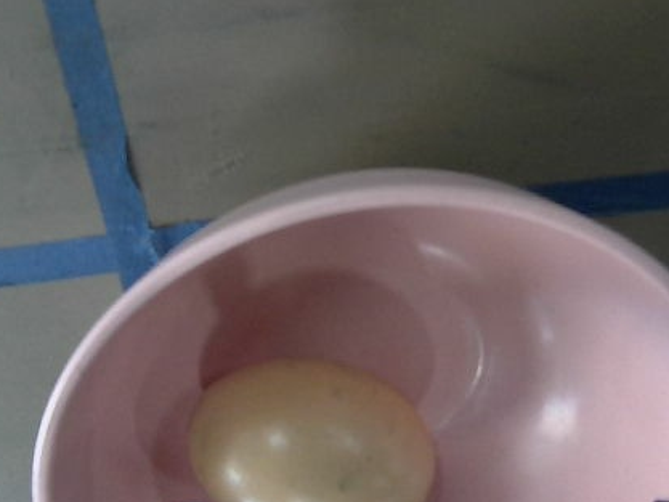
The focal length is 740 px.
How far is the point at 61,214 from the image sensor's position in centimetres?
17.2

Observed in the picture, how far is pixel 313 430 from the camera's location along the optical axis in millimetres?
167

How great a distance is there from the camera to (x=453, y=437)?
0.638 ft

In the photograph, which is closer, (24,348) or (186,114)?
(186,114)

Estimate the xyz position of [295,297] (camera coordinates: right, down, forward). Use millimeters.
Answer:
(-9, 11, 175)

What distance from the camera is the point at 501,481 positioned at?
0.190m

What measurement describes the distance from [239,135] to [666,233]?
0.350ft

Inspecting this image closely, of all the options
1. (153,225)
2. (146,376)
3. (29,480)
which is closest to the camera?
(146,376)

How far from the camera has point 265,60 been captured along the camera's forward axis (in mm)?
159

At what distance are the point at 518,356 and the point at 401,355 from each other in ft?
0.095

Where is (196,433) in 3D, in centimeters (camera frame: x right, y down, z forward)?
(-3.2, 4.2, 17.2)

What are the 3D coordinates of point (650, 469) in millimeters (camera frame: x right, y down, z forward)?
(70, 48, 160)

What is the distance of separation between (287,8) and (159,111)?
0.117 feet

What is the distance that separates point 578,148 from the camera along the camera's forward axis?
0.170m

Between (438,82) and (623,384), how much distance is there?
0.078 m

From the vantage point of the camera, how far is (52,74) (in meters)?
0.160

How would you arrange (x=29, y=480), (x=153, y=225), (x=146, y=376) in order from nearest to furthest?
(x=146, y=376)
(x=153, y=225)
(x=29, y=480)

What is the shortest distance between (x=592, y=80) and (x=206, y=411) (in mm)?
115

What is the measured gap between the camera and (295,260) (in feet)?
0.550

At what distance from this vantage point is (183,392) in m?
0.171

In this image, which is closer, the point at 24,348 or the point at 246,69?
the point at 246,69

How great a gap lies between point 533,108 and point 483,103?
12 millimetres

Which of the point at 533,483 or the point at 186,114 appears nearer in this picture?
the point at 186,114
